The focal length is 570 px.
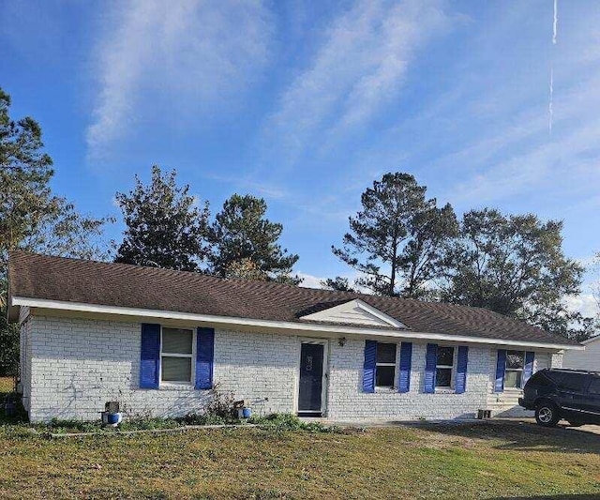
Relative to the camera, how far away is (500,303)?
135 feet

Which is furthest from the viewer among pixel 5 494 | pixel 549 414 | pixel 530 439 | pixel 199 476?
pixel 549 414

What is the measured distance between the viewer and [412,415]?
1698 centimetres

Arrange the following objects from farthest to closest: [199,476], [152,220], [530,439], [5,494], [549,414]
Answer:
[152,220] > [549,414] > [530,439] > [199,476] > [5,494]

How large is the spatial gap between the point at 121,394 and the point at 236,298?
413 cm

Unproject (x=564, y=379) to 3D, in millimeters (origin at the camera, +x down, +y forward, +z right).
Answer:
(4045, 17906, 8280)

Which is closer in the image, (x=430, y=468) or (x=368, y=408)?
(x=430, y=468)

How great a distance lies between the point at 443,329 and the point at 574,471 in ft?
21.8

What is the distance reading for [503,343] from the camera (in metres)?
18.6

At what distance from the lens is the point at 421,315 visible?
19141mm

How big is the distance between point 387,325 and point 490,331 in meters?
4.91

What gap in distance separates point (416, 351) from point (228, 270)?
21.1m

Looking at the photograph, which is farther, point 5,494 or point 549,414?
point 549,414

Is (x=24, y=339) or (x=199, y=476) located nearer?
(x=199, y=476)

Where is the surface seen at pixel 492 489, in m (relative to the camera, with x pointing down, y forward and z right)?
(3.85, 9.22, 3.10)

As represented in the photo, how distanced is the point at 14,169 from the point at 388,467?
96.1 feet

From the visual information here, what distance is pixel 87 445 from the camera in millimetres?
10398

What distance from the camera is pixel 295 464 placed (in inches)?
391

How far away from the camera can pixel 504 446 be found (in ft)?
44.3

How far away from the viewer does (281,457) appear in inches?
413

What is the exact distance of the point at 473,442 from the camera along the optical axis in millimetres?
13789

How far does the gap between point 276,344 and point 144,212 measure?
2560 centimetres

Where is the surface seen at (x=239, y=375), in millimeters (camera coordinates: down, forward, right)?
(3184, 14516, -1533)
